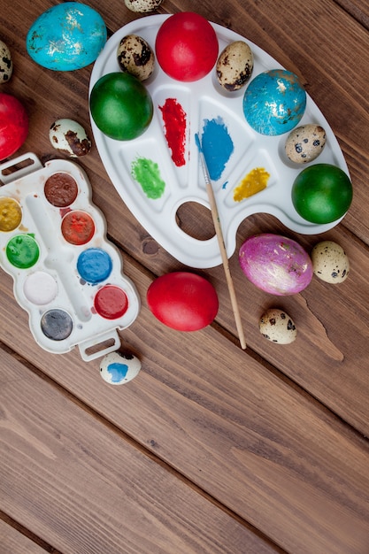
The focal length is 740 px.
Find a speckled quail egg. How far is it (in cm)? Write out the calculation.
Pixel: (234, 65)
Endpoints: (227, 89), (242, 41)
Size in pixels = √((242 − 227)² + (89 − 41)²) = 50 px
True size ≈ 3.7 cm
Distance = focal length × true size / size in pixels = 740 × 3.7 / 50 = 54.8 cm
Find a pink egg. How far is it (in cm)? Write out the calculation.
Pixel: (275, 264)
Endpoints: (241, 247), (310, 280)
Size in pixels = √((310 − 241)² + (280 − 247)²) = 76 px
True size ≈ 5.7 cm
Distance = focal length × true size / size in pixels = 740 × 5.7 / 76 = 55.5 cm
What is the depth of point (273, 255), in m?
0.546
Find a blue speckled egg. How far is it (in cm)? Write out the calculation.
Pixel: (274, 102)
Endpoints: (258, 132), (290, 72)
Size in pixels = √((290 − 258)² + (132 − 72)²) = 68 px
True size ≈ 4.9 cm
Distance = focal length × true size / size in pixels = 740 × 4.9 / 68 = 53.3 cm
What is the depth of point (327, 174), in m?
0.529
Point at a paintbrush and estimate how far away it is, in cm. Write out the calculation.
Pixel: (222, 244)
Endpoints: (197, 136), (243, 349)
Size in pixels = √((243 − 197)² + (349 − 136)²) = 218 px
True size ≈ 16.5 cm
Distance = focal length × true size / size in pixels = 740 × 16.5 / 218 = 56.0 cm
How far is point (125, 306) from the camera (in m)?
0.580
